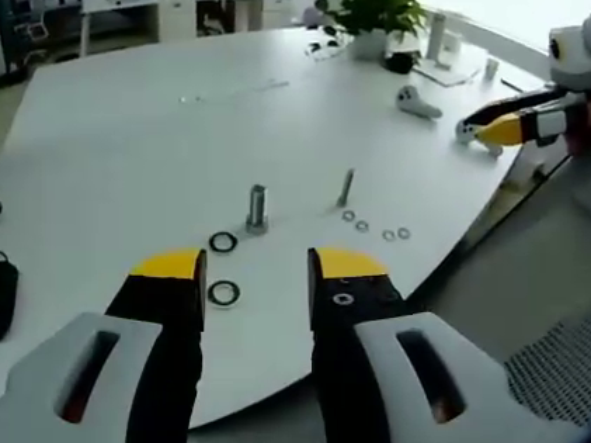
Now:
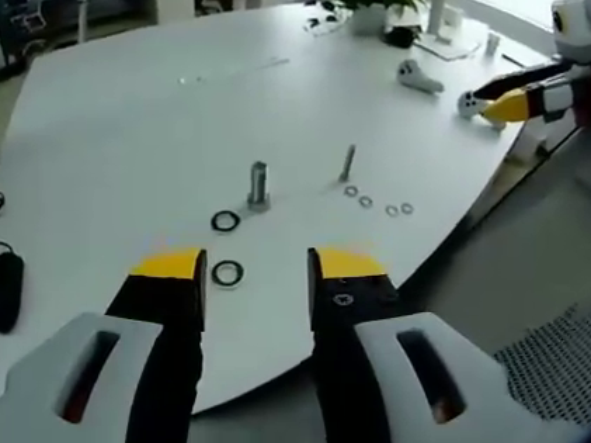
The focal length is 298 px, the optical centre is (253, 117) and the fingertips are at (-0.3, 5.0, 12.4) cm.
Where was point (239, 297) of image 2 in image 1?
[236, 316]
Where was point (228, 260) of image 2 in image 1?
[225, 280]
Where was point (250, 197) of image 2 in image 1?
[249, 219]
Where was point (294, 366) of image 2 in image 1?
[294, 381]
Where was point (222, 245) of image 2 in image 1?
[219, 265]
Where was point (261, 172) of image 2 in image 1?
[260, 194]
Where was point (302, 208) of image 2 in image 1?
[300, 231]
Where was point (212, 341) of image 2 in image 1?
[211, 350]
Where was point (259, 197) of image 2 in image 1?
[257, 220]
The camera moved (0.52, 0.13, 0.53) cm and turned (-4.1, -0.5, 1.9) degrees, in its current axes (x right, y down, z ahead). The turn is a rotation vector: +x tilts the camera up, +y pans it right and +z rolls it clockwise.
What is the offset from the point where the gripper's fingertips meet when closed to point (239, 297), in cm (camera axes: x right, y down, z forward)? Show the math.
In image 1: (236, 316)
Lens distortion: too large to triangulate
Estimated depth ~ 26.9 cm
Right of the camera ~ -1.5 cm
Down from the camera ~ 18.6 cm
From the fingertips = (right, down, depth) - fingertips = (-1.5, 18.6, 26.9) - (-0.3, 5.0, 12.4) = (-1.2, 13.6, 14.5) cm
Between the fingers? no
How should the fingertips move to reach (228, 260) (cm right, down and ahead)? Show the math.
In image 1: (225, 280)
Lens distortion: too large to triangulate
Estimated depth ~ 30.7 cm
Right of the camera ~ -2.8 cm
Down from the camera ~ 16.1 cm
From the fingertips = (right, down, depth) - fingertips = (-2.8, 16.1, 30.7) - (-0.3, 5.0, 12.4) = (-2.5, 11.1, 18.3) cm
Between the fingers? no
